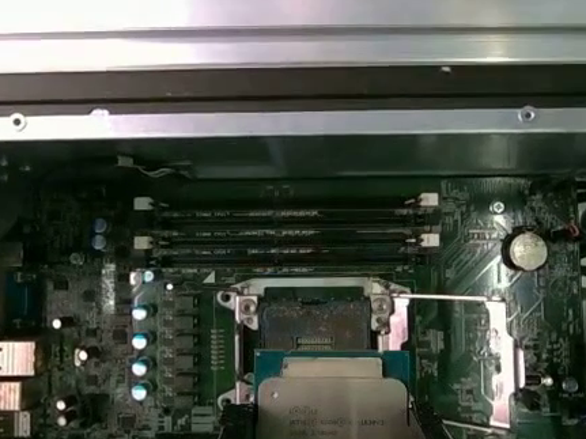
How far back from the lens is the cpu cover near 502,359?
24.1cm
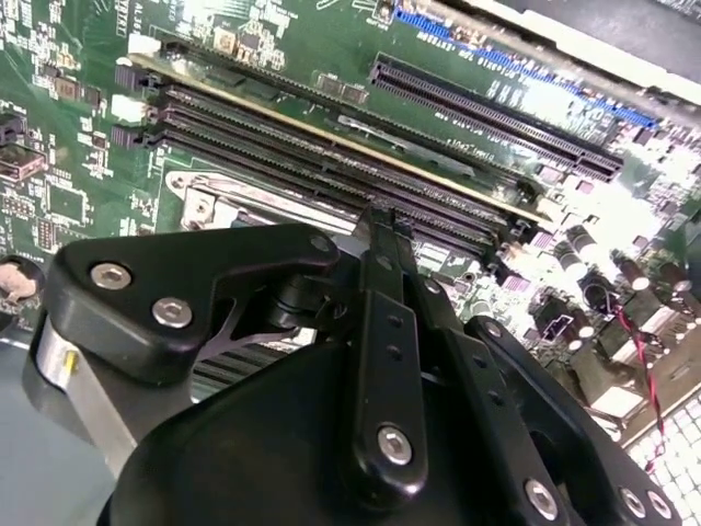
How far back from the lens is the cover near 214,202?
17.0cm
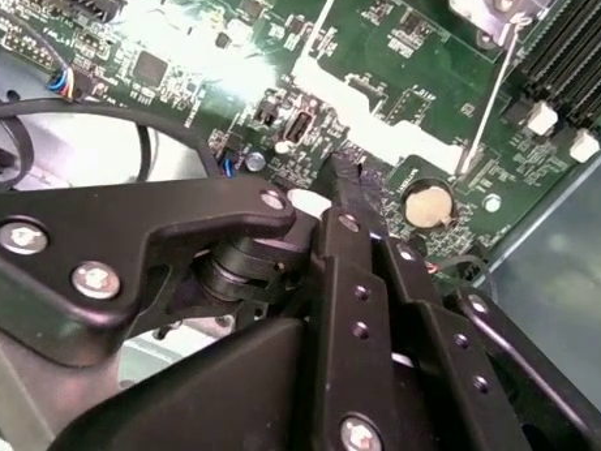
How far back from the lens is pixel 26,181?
23.6cm
